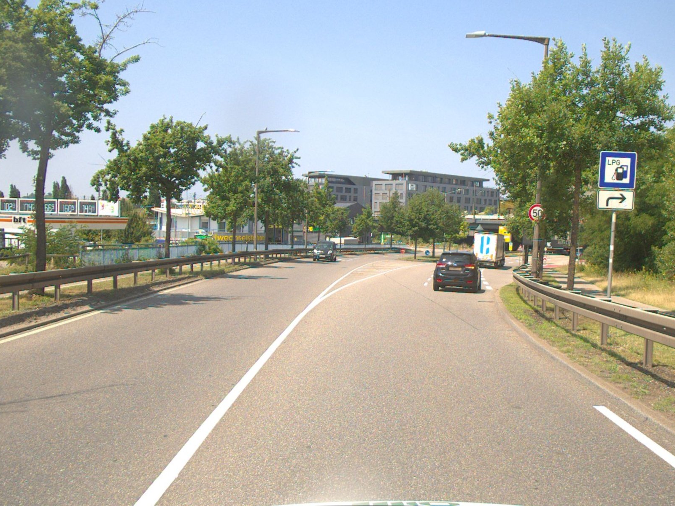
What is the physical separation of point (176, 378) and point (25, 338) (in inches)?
160

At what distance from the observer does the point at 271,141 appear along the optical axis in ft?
177

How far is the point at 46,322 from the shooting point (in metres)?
12.4

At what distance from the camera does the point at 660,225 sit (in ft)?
130

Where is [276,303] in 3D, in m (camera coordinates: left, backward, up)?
(1.60, -17.84, -1.26)

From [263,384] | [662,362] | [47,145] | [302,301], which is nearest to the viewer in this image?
[263,384]

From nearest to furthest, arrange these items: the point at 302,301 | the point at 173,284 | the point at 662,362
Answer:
the point at 662,362 → the point at 302,301 → the point at 173,284

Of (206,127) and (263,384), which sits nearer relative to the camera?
(263,384)

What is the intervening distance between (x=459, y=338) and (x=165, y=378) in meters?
5.82

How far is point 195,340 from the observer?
36.4ft

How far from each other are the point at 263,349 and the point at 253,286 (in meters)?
14.4

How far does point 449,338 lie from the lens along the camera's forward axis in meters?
12.1

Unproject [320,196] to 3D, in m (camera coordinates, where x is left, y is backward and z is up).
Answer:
(1.90, -78.47, 6.15)

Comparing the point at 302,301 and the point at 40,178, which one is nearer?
the point at 40,178

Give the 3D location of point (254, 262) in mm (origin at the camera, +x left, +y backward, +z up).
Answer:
(5288, -43591, -579)

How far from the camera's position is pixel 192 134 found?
88.6ft

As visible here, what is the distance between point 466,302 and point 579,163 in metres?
7.30

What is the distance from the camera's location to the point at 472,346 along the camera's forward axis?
11137 millimetres

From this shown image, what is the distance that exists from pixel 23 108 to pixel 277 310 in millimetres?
6886

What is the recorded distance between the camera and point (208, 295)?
19840 mm

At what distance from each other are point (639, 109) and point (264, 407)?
1200 cm

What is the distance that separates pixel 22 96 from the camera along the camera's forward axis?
14.2 metres

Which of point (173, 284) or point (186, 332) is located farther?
point (173, 284)
